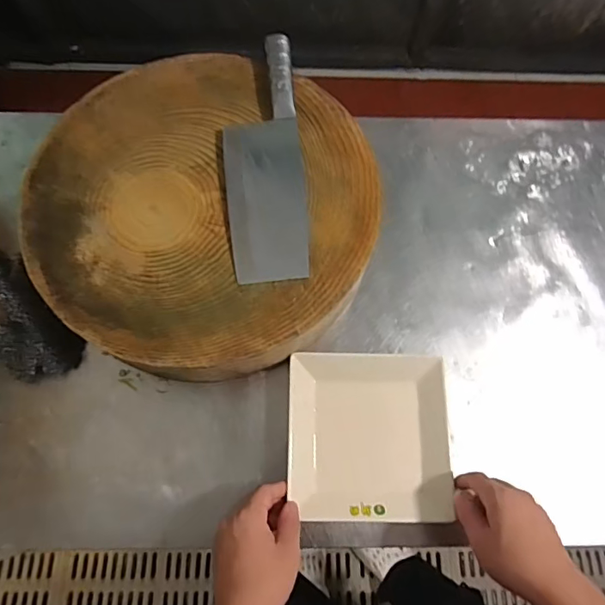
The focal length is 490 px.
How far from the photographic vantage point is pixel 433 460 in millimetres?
565

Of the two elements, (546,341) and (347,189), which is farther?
(546,341)

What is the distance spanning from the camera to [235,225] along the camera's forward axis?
565 millimetres

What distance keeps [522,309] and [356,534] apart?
36.3cm

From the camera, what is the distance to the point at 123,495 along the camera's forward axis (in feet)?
1.94

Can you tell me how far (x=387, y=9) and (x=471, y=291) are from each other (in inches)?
53.84

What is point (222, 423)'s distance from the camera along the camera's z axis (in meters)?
0.60

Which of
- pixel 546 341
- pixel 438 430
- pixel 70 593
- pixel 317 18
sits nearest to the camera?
pixel 438 430

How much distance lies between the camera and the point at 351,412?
591 mm

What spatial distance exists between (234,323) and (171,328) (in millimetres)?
68

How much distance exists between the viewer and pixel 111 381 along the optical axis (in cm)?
62.6

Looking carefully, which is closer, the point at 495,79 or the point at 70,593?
the point at 70,593

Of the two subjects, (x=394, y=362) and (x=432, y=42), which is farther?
(x=432, y=42)

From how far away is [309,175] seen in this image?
596mm

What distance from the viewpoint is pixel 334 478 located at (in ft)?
1.85

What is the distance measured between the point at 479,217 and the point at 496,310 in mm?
137

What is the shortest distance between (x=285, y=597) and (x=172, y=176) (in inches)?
18.63

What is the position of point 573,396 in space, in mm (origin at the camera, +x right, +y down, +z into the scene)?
(351, 122, 630)

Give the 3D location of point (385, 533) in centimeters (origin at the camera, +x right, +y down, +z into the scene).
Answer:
(9.8, 27.2, 57.4)

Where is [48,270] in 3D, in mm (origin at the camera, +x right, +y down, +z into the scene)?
(-285, -36, 545)

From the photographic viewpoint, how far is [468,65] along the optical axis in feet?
6.11

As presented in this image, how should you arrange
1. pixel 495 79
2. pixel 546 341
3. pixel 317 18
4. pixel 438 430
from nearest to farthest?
1. pixel 438 430
2. pixel 546 341
3. pixel 317 18
4. pixel 495 79

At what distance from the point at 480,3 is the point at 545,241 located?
1327 millimetres
